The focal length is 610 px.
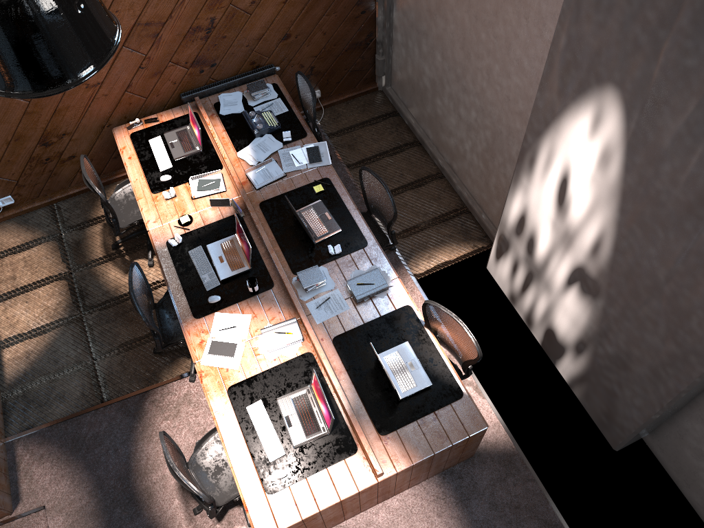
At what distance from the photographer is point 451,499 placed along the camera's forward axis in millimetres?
4719

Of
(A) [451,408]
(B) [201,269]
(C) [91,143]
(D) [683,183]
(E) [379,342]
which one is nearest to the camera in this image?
(D) [683,183]

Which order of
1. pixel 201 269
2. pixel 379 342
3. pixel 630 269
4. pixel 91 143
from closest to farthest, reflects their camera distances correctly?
1. pixel 630 269
2. pixel 379 342
3. pixel 201 269
4. pixel 91 143

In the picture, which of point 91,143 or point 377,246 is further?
point 91,143

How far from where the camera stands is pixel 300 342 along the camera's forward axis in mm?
4660

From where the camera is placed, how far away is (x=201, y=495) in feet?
12.5

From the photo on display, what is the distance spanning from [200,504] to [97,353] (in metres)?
1.88

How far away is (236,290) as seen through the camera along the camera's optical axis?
16.2 ft

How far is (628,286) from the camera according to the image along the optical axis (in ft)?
12.5

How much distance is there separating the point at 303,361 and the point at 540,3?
300cm

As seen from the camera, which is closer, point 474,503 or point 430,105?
point 474,503

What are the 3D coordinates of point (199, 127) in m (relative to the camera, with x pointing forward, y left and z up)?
(5.55, 1.39, 1.24)

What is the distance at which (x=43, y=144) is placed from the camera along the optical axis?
5.90m

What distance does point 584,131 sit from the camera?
362 centimetres

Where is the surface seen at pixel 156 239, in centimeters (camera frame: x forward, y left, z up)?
(523, 168, 21)

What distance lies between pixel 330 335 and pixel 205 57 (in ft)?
10.2

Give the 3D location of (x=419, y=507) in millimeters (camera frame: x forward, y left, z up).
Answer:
(4690, -521, -1875)

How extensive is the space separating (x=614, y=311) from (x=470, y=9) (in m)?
2.62

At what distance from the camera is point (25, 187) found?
20.3 feet

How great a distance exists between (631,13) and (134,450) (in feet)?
15.2

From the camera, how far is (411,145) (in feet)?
22.1

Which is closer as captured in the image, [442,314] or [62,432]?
[442,314]

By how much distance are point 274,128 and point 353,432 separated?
3016 millimetres
